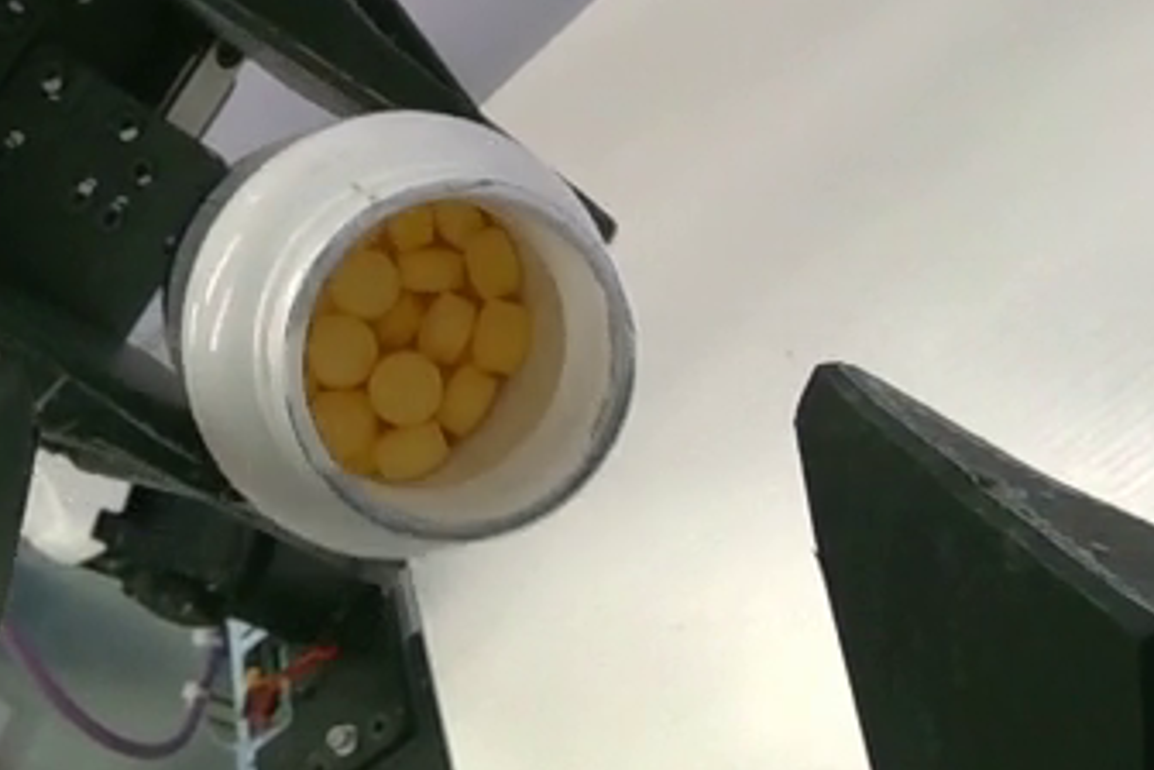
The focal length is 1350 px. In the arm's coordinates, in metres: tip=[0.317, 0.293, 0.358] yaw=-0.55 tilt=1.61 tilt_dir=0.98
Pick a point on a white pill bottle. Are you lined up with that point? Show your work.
White pill bottle: pixel (303, 201)
Where the gripper would land if it went straight down: (419, 393)
Gap right in the image ≈ 0.004 m
Gap up in the image ≈ 0.011 m
Image right, in the arm's axes = (cos(yaw), sin(yaw)) = (cos(-0.55), sin(-0.55)) = (0.853, -0.523)
Image up, in the arm's axes = (-sin(yaw), cos(yaw)) = (0.523, 0.853)
Move = gap right * image right + gap up * image up = 0.004 * (0.853, -0.523) + 0.011 * (0.523, 0.853) = (0.009, 0.007) m
Target = tip + move = (0.317, 0.293) + (0.009, 0.007) = (0.326, 0.300) m
Length of the move = sqrt(0.009^2 + 0.007^2) = 0.011 m
Lined up (within 0.02 m)? 0.011 < 0.02, so yes
